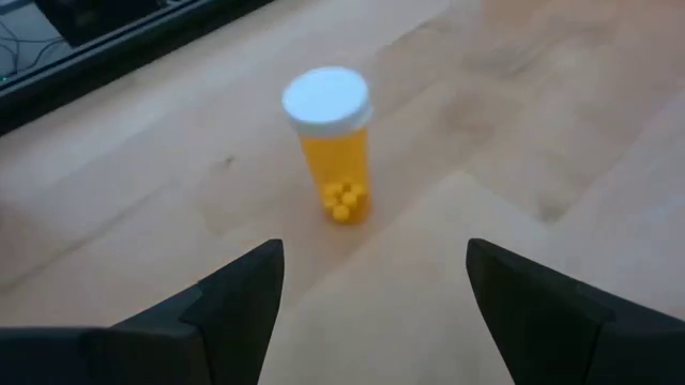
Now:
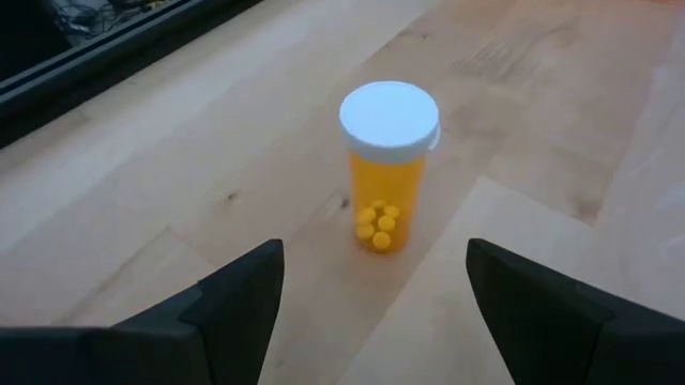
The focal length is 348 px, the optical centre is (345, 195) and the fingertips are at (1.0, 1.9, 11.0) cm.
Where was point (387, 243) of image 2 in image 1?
[345, 215]
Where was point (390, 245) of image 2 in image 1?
[348, 218]
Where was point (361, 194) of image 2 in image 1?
[314, 166]
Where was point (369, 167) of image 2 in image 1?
[312, 141]
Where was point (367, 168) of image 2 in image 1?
[311, 142]
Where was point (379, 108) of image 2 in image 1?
[316, 90]
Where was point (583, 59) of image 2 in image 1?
[605, 61]
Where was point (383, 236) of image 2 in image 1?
[344, 209]
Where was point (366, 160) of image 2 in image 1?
[307, 136]
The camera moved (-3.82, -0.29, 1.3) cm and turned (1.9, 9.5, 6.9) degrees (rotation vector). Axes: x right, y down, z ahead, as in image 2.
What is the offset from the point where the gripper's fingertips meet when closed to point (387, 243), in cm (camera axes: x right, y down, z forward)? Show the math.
In image 1: (345, 215)
Lens distortion: small
Corrected for the turn = (345, 215) rotated by (-1.9, -9.5, -6.9) degrees = (290, 230)
Disparity in x = 290 − 387 = -97 px
Pixels from centre = 290 − 345 = -55 px
Depth = (focal length × move right − pixels from centre × move ahead) / disparity = (348 × (-3.82) − (-55) × 1.3) / (-97) = (-1329.36 − (-71.5)) / (-97) = -1257.86 / (-97) = 13.0 cm
Right of the camera = (x − centre x) × depth / focal length = (387 − 345) × 13.0 / 348 = 1.6 cm
Down from the camera = (y − centre y) × depth / focal length = (243 − 195) × 13.0 / 348 = 1.8 cm
From the fingertips = (right, down, depth) − fingertips = (1.6, 1.8, 13.0) − (1.0, 1.9, 11.0) = (0.6, -0.1, 2.0) cm
Between the fingers? no
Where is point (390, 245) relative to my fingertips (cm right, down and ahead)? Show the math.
In image 1: (348, 218)
Lens distortion: small
Corrected for the turn = (348, 218) rotated by (-1.9, -9.5, -6.9) degrees = (293, 233)
Disparity in x = 293 − 390 = -97 px
Pixels from centre = 293 − 345 = -52 px
Depth = (focal length × move right − pixels from centre × move ahead) / disparity = (348 × (-3.82) − (-52) × 1.3) / (-97) = (-1329.36 − (-67.6)) / (-97) = -1261.76 / (-97) = 13.0 cm
Right of the camera = (x − centre x) × depth / focal length = (390 − 345) × 13.0 / 348 = 1.7 cm
Down from the camera = (y − centre y) × depth / focal length = (245 − 195) × 13.0 / 348 = 1.9 cm
From the fingertips = (right, down, depth) − fingertips = (1.7, 1.9, 13.0) − (1.0, 1.9, 11.0) = (0.7, 0.0, 2.0) cm
Between the fingers? no
